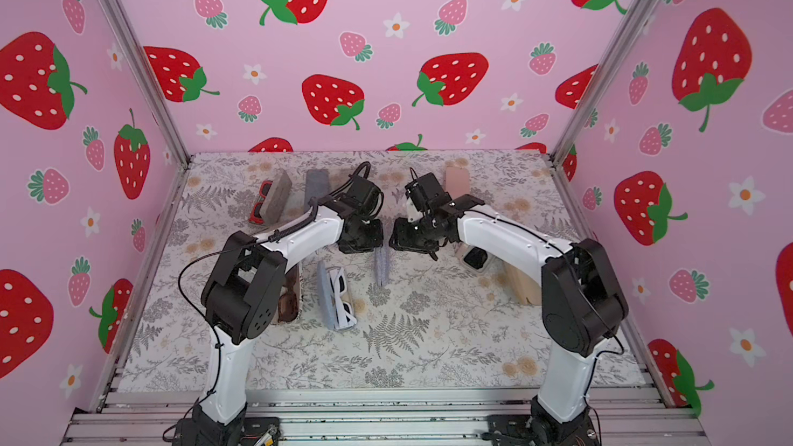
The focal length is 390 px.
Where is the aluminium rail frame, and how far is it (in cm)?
(328, 441), 76.5 cm
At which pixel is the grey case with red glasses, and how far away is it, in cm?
(273, 197), 104.4 cm
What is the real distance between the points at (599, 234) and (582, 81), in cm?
42.2
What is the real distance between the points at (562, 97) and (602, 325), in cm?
77.4
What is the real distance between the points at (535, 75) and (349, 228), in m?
0.715
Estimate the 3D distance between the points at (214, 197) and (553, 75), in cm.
99.8
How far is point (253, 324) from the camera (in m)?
0.531
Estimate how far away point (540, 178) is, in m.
1.191
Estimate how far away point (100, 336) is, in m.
0.864
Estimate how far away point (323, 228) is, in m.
0.658
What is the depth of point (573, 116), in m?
1.147
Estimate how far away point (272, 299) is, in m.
0.549
